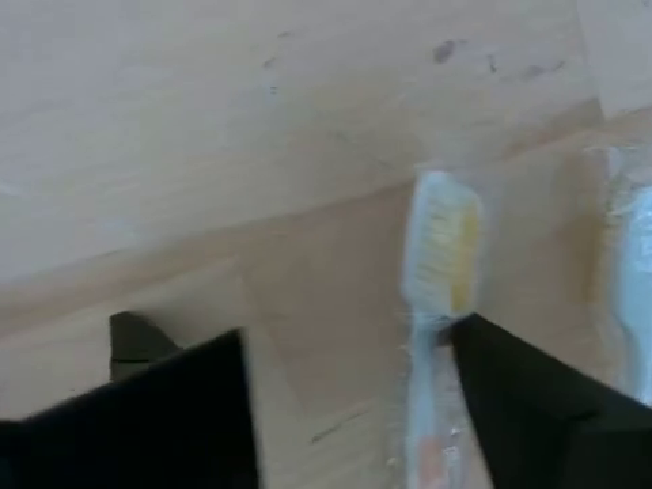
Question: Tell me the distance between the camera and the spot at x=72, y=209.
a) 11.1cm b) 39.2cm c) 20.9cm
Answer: a) 11.1cm

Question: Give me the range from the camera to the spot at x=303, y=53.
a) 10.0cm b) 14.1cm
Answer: a) 10.0cm

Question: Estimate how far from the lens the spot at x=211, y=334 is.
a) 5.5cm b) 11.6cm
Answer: b) 11.6cm

